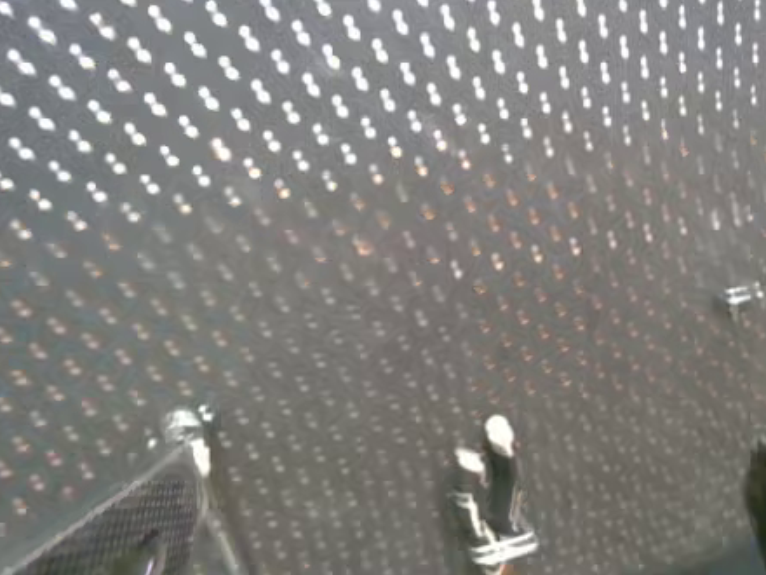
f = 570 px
fingertip distance (the pegboard @ (x=364, y=194)) ... 23.7 cm.
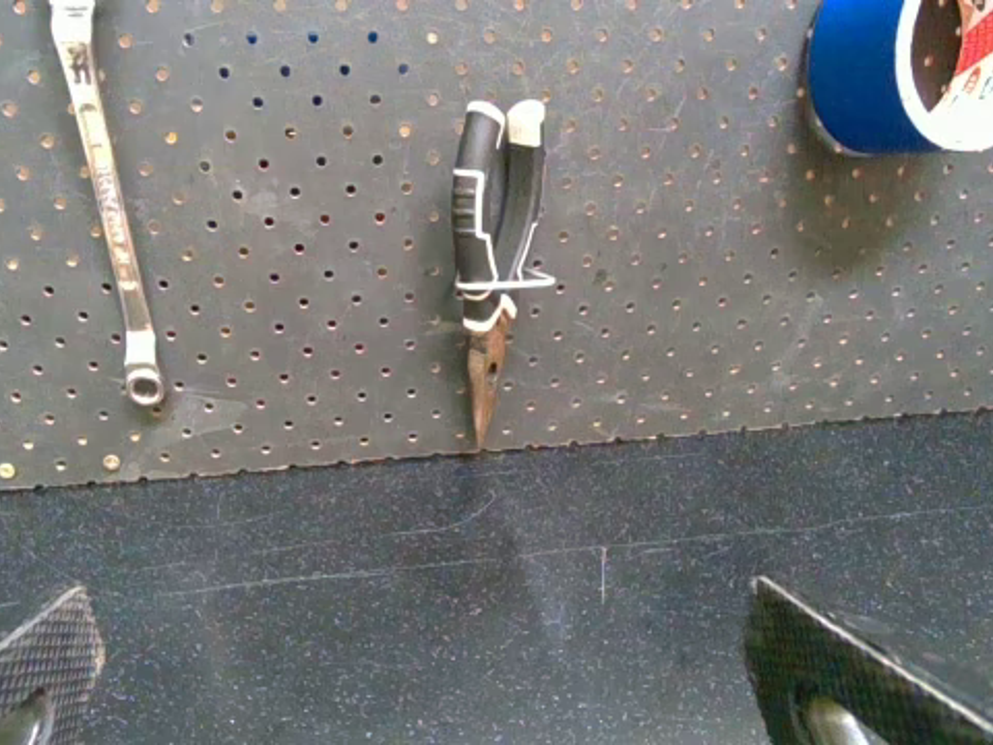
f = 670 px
fingertip distance (the pegboard @ (x=801, y=286)) ... 35.0 cm.
